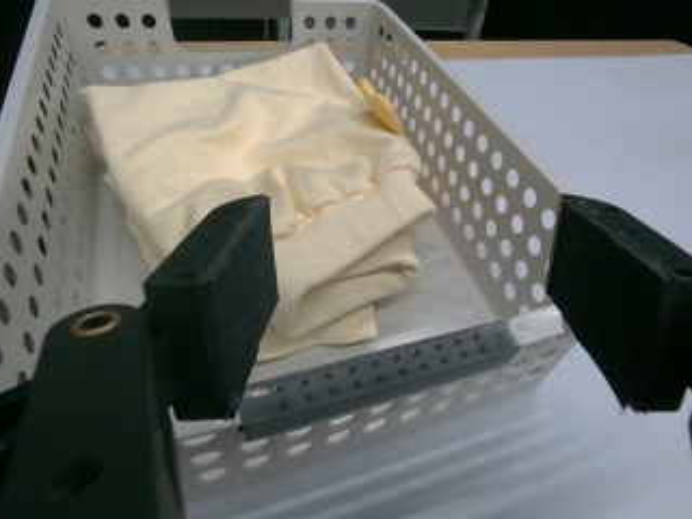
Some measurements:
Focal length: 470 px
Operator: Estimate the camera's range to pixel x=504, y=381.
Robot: 18.8 centimetres
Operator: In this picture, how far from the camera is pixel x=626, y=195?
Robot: 33.6 centimetres
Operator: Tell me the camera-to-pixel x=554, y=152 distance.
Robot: 37.0 centimetres
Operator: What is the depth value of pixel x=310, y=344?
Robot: 21.8 centimetres
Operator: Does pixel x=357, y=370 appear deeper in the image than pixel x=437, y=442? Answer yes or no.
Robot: no
